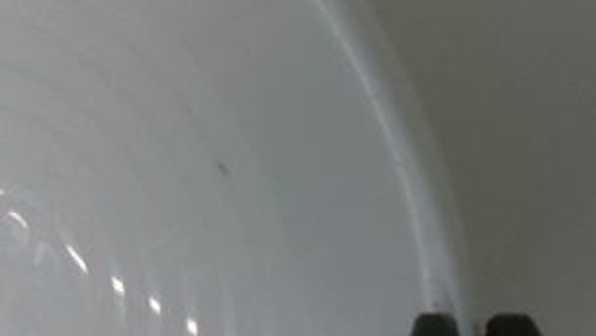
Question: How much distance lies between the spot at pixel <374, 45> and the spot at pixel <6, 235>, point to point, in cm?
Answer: 7.6 cm

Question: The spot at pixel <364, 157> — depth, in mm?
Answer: 138 mm

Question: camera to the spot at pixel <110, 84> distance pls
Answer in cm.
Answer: 15.1 cm

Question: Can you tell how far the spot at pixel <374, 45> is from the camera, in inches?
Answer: 5.8 in

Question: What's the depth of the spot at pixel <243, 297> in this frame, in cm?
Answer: 15.0 cm

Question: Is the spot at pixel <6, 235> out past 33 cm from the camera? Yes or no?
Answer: no

